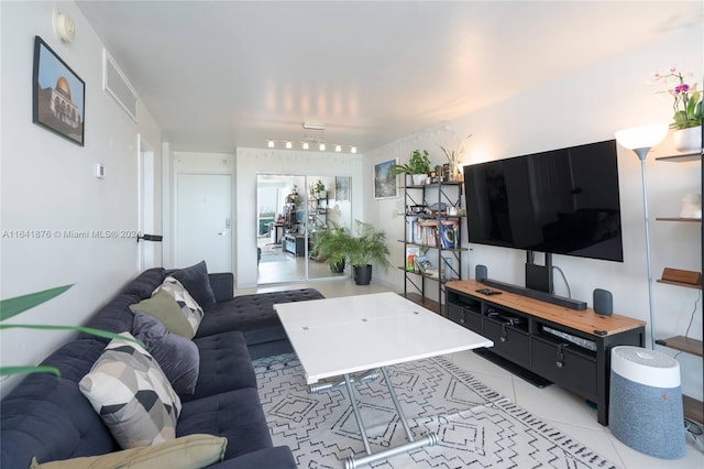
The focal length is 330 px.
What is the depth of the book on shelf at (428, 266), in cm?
436.3
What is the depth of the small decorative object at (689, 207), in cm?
189.1
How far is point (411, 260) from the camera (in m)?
4.594
